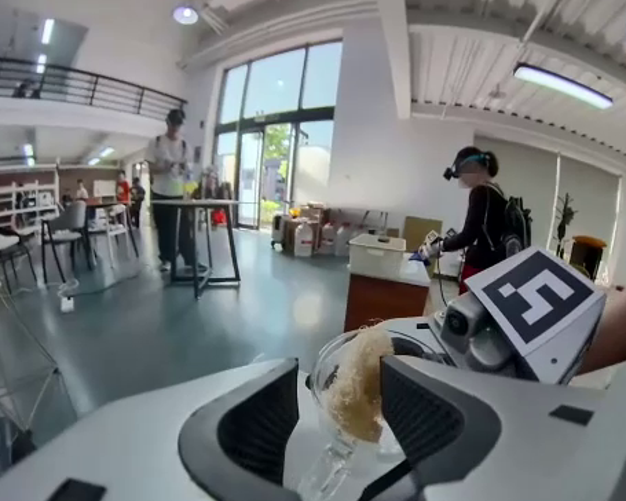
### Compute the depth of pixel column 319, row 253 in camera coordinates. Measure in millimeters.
around 3296 mm

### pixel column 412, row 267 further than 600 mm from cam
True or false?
true

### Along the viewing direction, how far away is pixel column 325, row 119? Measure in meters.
around 3.725 m

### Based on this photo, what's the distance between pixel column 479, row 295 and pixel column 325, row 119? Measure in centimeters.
around 447.3 cm

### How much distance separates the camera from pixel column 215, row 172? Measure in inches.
around 188.9 in

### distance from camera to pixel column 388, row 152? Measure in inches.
around 124.7 in

